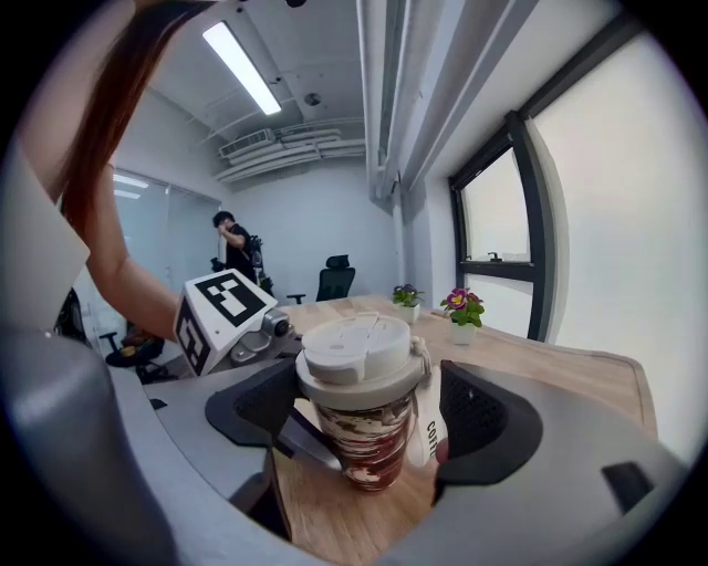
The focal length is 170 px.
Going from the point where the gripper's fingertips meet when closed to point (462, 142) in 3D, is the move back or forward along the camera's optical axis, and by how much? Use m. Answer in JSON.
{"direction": "forward", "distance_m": 0.741}

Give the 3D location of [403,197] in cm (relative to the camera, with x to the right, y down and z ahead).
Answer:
(59.5, -119.7, 218.8)

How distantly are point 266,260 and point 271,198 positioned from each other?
1.132 metres

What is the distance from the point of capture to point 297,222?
8.662 ft

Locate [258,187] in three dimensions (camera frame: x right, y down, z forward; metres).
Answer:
(-1.943, -1.782, 2.619)

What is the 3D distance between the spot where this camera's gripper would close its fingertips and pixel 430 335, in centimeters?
46.6

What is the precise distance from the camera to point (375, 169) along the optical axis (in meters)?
1.641

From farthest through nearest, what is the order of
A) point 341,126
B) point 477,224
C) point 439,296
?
point 341,126
point 439,296
point 477,224

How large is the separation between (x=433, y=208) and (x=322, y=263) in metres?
1.848

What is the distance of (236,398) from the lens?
0.034 metres

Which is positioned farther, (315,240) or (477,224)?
(315,240)

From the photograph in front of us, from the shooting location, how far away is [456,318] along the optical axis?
1.308 ft

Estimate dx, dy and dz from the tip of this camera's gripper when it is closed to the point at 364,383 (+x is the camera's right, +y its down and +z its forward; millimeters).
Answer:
(9, 10, -12)

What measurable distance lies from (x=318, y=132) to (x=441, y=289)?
2.770 m

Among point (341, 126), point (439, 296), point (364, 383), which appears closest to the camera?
point (364, 383)

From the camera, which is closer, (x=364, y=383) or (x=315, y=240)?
(x=364, y=383)

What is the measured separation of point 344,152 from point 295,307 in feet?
8.063

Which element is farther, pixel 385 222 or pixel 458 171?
pixel 385 222

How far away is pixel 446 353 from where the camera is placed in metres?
0.384

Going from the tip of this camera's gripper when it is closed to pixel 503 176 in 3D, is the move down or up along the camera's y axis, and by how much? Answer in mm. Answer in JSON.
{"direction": "up", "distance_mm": 734}

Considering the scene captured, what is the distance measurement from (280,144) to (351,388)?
123.10 inches

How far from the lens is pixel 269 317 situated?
14.8cm

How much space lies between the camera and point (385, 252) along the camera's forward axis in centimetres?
261.7

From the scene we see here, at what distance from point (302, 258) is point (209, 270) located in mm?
1637

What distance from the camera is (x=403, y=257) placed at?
215.8 cm

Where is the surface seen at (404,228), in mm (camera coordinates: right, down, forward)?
(599, -743, 2229)

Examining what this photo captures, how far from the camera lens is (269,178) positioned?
2592mm
